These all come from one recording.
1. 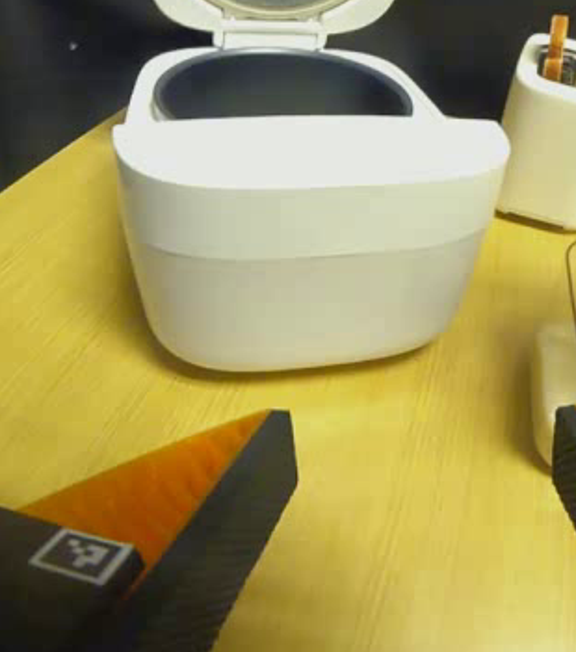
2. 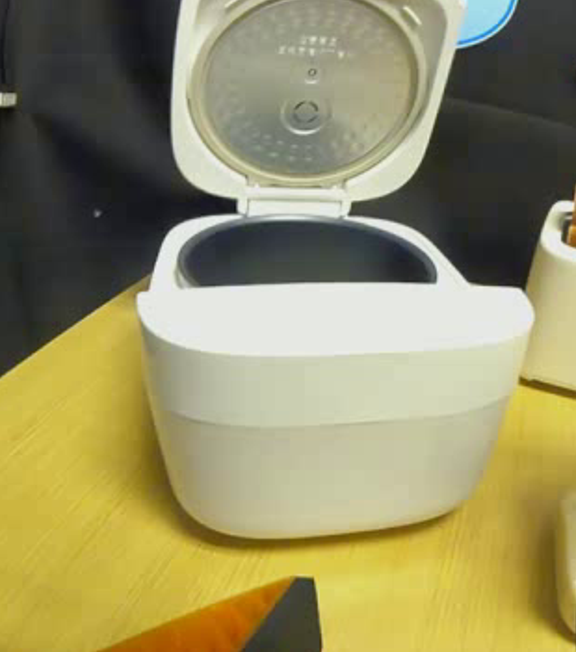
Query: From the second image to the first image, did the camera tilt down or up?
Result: down
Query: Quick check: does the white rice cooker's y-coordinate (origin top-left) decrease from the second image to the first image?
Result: yes
